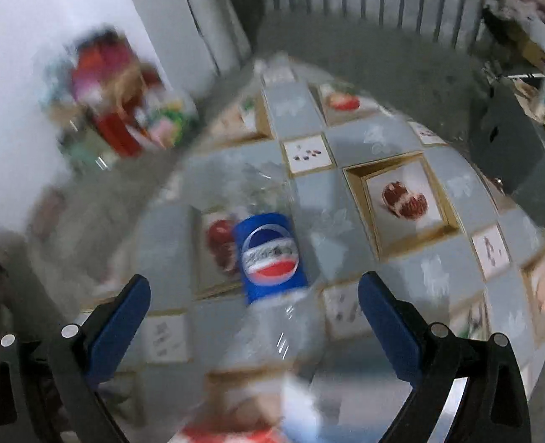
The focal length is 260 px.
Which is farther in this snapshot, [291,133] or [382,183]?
[291,133]

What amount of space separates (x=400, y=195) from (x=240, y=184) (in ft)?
0.71

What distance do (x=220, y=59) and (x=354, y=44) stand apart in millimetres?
877

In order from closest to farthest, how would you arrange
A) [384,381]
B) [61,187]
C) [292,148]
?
1. [384,381]
2. [292,148]
3. [61,187]

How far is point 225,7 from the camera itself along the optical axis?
3.195 ft

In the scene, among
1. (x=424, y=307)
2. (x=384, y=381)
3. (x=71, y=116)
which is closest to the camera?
(x=384, y=381)

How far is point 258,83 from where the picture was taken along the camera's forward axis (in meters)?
0.45

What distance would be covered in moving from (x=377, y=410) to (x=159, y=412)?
249mm

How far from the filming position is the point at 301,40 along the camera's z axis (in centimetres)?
139.1

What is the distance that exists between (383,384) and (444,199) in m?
0.24

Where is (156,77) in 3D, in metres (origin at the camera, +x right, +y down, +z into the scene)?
(-0.531, -0.666, 0.973)

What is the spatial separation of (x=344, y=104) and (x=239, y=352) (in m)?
0.40

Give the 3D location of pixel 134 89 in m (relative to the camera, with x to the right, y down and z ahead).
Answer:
(-0.581, -0.560, 0.881)

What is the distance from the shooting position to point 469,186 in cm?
29.8

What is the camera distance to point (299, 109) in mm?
400

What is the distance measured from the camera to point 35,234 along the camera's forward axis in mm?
958

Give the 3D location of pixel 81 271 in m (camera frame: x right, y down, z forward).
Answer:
(-0.776, 0.222, 0.831)

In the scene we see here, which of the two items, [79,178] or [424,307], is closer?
[424,307]

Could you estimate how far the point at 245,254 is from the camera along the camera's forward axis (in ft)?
0.79

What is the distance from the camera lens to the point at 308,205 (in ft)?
1.06

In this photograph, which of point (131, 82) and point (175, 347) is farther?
point (131, 82)

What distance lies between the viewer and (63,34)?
2.237 ft

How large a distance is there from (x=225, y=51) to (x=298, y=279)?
132.7cm
